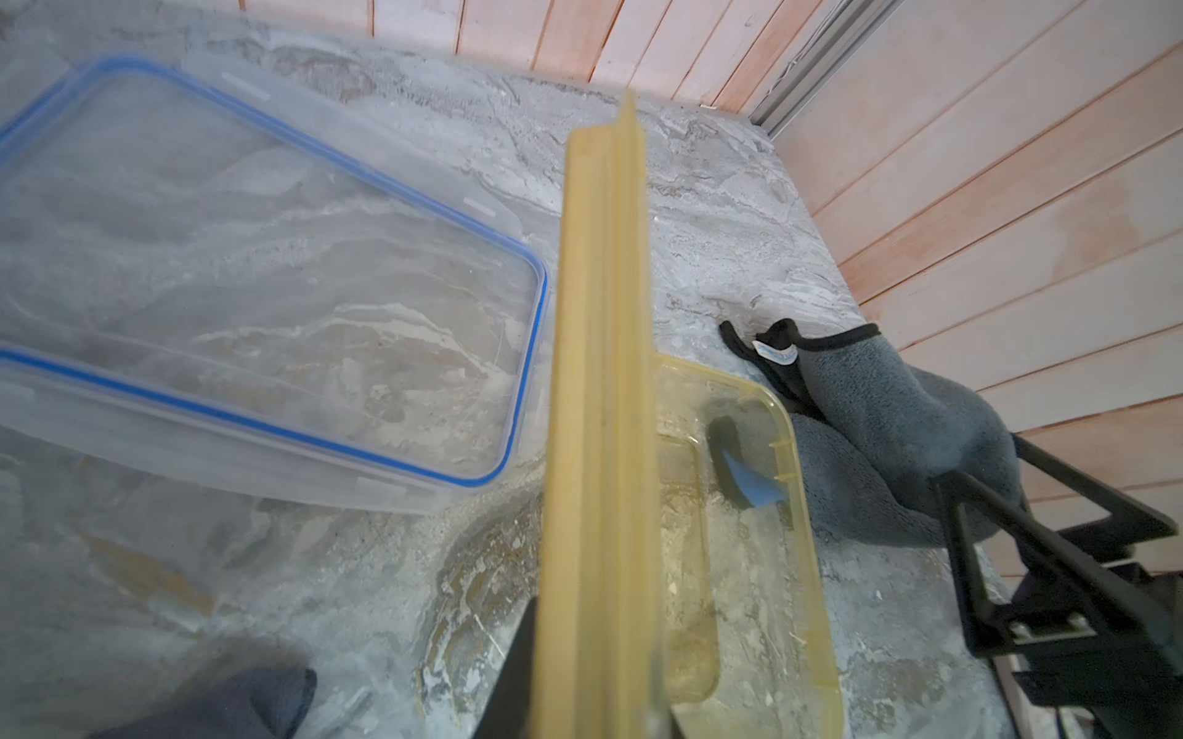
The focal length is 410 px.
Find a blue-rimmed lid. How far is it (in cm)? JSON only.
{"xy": [236, 283], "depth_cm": 19.1}
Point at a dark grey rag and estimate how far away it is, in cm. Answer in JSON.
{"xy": [889, 424], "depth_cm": 26.4}
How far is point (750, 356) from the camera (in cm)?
33.7
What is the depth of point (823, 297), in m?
0.434
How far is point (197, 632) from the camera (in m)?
0.148
